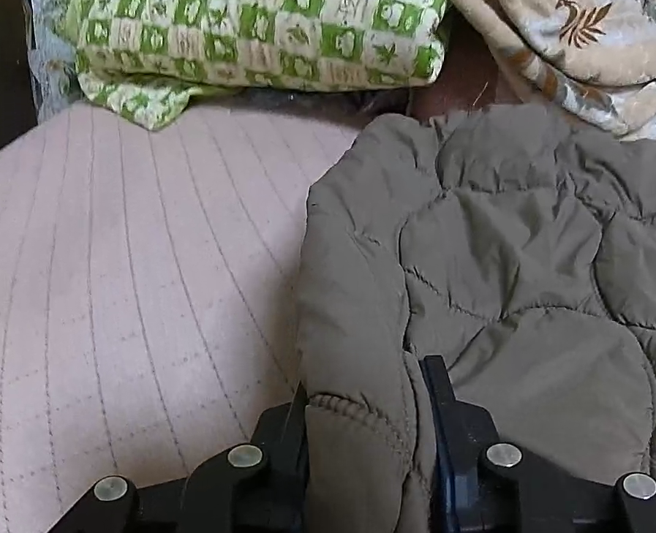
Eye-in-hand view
Q1. Does the spot at (345, 85) appear deeper in the image than the spot at (221, 509)?
A1. yes

Q2. Is the spot at (272, 4) in front of the spot at (183, 85), as seen from the camera?
A2. yes

Q3. What's the straight distance from the spot at (345, 85) over to the spot at (249, 7)?
A3. about 13.6 cm

